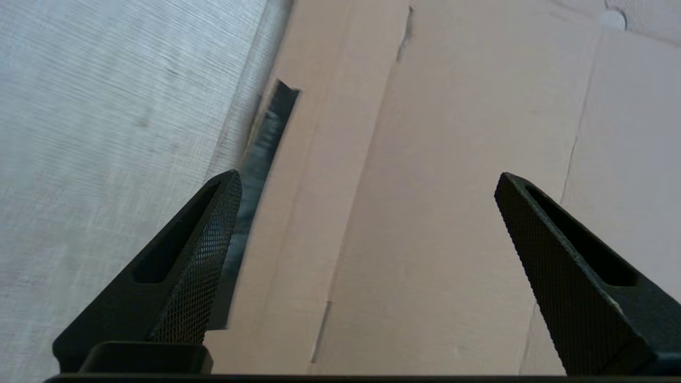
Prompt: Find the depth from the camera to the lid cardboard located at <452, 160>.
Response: about 23.5 cm

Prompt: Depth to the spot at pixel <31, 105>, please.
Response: about 17.0 cm

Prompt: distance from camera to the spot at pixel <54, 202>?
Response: about 17.9 cm

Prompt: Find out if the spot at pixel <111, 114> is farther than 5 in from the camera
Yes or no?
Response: yes

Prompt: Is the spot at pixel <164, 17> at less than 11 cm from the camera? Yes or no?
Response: no

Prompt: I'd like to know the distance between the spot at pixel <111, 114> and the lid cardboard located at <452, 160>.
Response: about 20.7 cm

